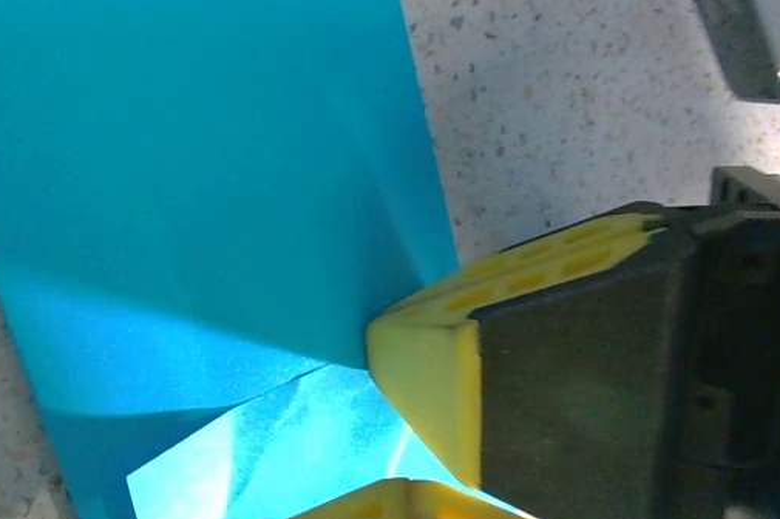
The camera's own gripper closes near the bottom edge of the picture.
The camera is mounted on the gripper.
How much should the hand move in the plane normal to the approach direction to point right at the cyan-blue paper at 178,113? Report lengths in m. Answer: left: 0.044, then up: 0.052
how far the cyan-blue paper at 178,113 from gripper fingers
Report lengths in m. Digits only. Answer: 0.084
